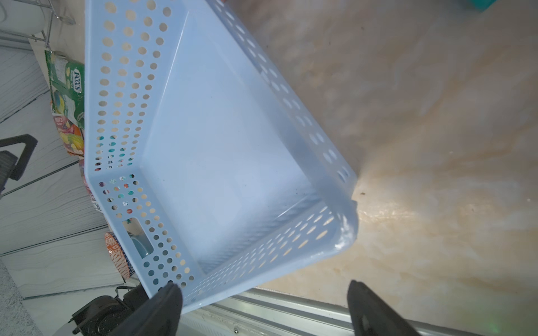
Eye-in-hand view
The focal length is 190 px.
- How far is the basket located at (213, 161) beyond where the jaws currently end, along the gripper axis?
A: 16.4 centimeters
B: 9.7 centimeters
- A: 16.4 centimeters
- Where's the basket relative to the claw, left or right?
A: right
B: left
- B: left
